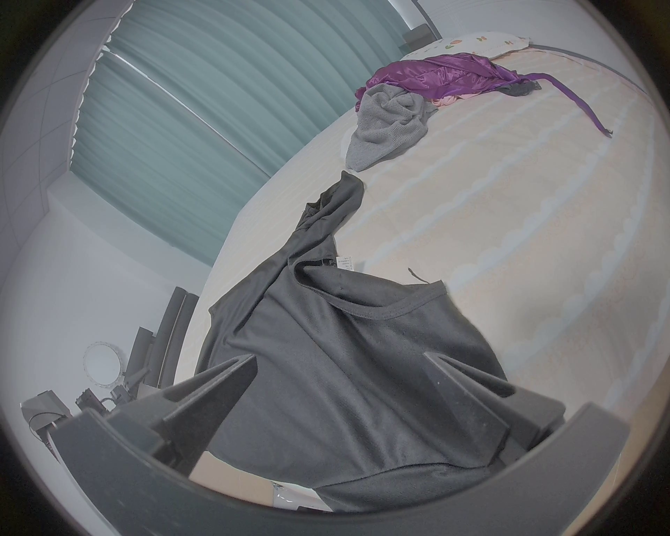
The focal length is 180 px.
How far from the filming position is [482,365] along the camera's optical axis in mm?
91

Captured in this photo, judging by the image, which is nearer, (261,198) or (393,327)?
(393,327)

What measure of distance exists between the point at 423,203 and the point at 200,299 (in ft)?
3.415

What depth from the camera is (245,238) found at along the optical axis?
2.240 ft

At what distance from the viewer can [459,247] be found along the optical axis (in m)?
0.149

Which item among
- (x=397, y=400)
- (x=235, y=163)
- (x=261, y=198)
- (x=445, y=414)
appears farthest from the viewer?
(x=235, y=163)

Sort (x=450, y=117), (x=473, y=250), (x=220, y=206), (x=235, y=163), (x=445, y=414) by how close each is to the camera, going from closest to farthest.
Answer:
(x=445, y=414) → (x=473, y=250) → (x=450, y=117) → (x=235, y=163) → (x=220, y=206)

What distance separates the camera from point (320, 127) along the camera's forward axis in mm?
1215

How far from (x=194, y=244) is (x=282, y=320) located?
2.446 metres

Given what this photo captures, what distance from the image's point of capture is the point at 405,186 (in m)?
0.234

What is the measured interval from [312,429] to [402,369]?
107mm

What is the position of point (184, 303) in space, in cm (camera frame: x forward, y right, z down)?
(180.5, -185.5, 43.6)

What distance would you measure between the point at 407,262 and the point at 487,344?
10.7 cm

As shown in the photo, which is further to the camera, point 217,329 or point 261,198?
point 261,198

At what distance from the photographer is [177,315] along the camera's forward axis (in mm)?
1677

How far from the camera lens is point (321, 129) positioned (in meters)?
1.229

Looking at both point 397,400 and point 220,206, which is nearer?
point 397,400

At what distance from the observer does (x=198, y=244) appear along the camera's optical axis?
1.966 metres

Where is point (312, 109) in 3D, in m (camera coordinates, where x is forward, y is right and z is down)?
(1.100, -0.167, -1.213)

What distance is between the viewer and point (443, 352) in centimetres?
11.4

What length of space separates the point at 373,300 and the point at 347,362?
0.063 meters

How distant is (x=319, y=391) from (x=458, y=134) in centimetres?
40.2

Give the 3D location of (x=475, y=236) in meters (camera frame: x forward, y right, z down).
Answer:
(0.143, 0.132, -0.030)
